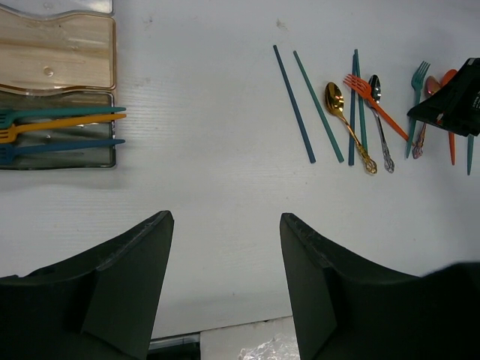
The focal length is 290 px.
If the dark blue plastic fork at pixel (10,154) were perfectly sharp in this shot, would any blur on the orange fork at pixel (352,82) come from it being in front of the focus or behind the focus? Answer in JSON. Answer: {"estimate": "behind the focus"}
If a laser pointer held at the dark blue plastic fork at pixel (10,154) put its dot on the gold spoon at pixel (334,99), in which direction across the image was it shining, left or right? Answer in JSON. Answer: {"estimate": "right"}
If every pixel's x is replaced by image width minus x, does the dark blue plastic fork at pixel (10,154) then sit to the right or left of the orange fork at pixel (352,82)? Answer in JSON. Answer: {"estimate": "right"}
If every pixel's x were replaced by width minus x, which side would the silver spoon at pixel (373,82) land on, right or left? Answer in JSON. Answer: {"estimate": "left"}
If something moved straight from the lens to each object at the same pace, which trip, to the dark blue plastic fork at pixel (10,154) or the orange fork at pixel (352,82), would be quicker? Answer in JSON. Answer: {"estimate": "the dark blue plastic fork"}
